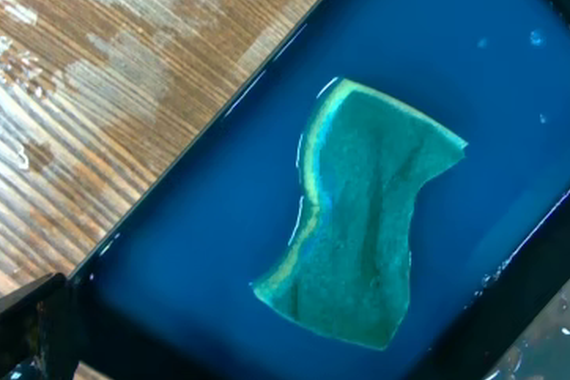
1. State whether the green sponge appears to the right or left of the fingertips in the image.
right
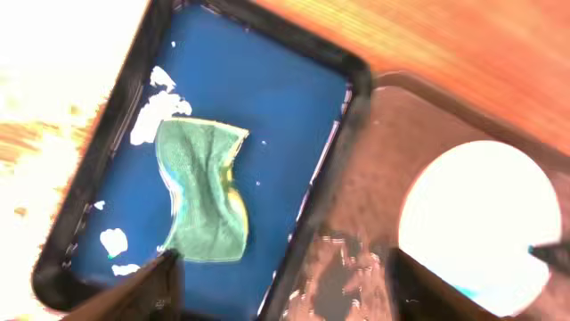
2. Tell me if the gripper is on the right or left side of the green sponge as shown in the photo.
right
